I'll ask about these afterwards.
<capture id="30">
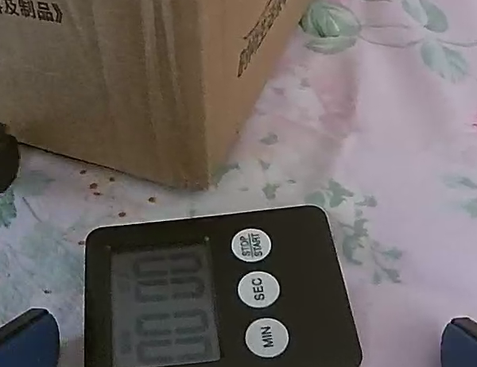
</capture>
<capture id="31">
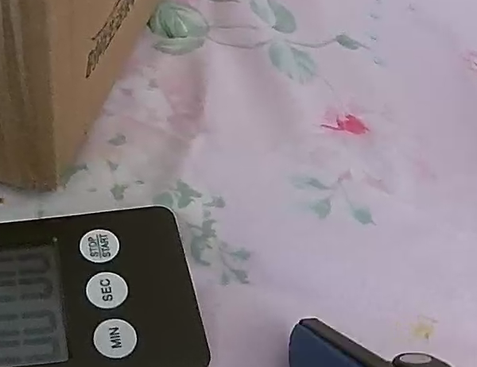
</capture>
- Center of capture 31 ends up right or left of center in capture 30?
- Right.
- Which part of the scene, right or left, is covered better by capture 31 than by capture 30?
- Right.
